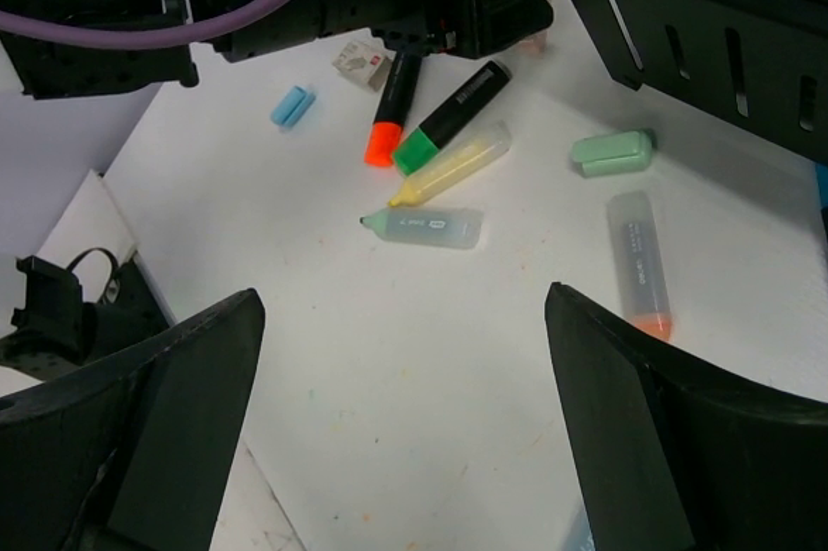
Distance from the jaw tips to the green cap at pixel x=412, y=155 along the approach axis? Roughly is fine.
230 mm.
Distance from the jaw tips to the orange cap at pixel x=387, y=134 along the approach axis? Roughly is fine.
256 mm.
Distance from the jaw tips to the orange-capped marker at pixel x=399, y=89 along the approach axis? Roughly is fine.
289 mm.
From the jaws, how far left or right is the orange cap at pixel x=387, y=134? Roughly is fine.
Left: 22 mm.
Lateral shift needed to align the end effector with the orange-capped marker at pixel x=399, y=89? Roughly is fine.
Left: 12 mm.
